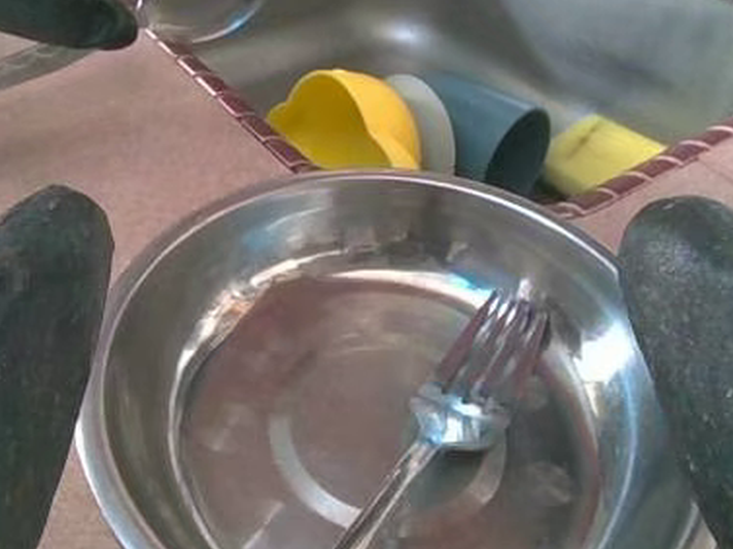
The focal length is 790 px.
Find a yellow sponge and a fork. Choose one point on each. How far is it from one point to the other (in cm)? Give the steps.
Yellow sponge: at (595, 150), depth ≈ 52.1 cm
Fork: at (461, 407), depth ≈ 20.2 cm
Difference in the image plane ≈ 16.9 cm
Depth difference = 52.1 - 20.2 = 31.9 cm
Distance = √(difference in the image plane² + depth difference²) = √(16.9² + 31.9²) = 36.1 cm
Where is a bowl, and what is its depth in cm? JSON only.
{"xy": [271, 335], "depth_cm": 21.8}
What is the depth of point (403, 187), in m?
0.233
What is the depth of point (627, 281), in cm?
9.5
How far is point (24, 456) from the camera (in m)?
0.073
